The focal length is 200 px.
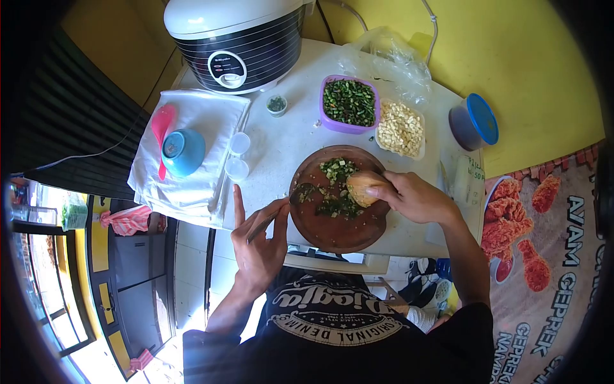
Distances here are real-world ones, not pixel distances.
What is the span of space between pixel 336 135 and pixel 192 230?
1.392 m

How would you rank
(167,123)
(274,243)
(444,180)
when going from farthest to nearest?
(444,180)
(167,123)
(274,243)

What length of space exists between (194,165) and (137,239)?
33.86 inches

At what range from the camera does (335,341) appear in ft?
0.596

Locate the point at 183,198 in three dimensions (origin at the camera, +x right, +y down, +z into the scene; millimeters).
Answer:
(-252, 18, 332)

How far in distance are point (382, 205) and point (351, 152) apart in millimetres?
119

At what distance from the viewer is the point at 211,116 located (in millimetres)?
356

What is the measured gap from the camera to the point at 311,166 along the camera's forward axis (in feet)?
1.158

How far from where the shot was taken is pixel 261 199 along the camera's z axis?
0.359m

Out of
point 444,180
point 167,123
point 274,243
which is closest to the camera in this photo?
point 274,243

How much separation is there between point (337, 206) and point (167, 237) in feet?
4.059

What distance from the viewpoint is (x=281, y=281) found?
16.19 inches

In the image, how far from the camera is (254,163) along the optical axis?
36.3 cm

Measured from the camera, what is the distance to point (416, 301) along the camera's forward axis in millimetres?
1269

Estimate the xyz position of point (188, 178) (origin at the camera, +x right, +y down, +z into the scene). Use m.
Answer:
(-0.247, -0.021, 0.342)

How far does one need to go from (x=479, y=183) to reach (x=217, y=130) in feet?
2.009

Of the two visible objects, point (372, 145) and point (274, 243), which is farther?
point (372, 145)

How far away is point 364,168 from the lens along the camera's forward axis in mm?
363

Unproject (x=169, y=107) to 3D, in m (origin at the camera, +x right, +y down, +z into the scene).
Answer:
(-0.334, -0.193, 0.346)

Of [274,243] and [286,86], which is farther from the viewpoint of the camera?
[286,86]

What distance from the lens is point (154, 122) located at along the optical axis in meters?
0.328

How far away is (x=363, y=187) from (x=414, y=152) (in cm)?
16.2

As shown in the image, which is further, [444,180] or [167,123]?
[444,180]
